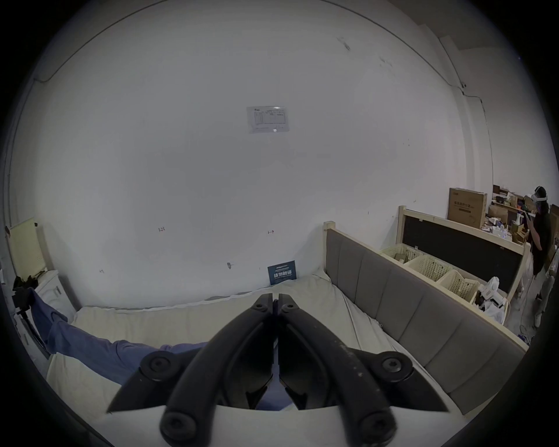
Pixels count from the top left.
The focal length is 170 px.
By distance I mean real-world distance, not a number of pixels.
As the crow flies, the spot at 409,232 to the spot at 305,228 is 40.2 inches.
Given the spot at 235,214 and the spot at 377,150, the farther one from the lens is the spot at 377,150.
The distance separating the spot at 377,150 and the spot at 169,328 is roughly 68.7 inches.
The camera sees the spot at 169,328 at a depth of 24.1 inches.
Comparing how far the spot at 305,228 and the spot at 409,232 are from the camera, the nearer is the spot at 305,228.
